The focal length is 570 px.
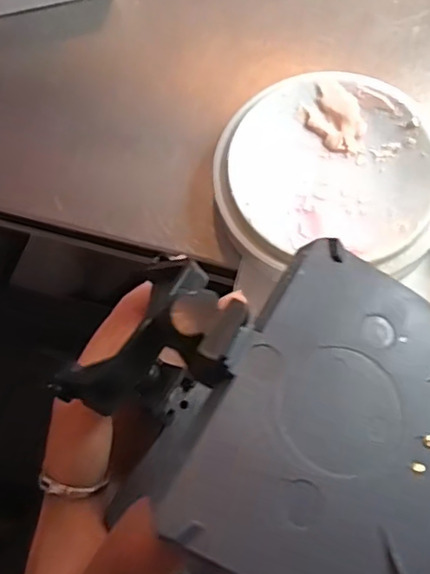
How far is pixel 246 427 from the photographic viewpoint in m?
0.117

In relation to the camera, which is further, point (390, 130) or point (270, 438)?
point (390, 130)

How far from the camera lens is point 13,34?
0.277 m

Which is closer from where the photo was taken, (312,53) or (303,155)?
(303,155)

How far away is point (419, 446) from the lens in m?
0.118

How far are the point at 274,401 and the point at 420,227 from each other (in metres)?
0.112

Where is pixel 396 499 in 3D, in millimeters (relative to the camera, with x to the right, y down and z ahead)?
(35, 40, 113)

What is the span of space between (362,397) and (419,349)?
0.018 metres

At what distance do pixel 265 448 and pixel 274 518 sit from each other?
0.012m

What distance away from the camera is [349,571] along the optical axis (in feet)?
0.353

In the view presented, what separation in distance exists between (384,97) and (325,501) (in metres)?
0.165

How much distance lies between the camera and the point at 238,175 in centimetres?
21.6

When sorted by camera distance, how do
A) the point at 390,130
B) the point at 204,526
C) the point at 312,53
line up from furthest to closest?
the point at 312,53 > the point at 390,130 > the point at 204,526

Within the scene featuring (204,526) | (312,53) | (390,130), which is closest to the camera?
(204,526)

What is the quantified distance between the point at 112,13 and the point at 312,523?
0.822ft

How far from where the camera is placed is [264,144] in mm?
222

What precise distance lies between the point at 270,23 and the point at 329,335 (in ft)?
0.627

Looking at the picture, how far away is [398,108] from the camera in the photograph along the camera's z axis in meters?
0.218

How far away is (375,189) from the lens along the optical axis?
21.8 centimetres

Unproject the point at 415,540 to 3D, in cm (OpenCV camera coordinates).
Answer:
(3.8, 4.6, 11.0)

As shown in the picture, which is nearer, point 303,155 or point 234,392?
point 234,392

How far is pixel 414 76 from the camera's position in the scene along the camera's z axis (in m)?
0.242

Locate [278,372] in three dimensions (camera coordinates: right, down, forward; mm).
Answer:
(14, 17, 123)
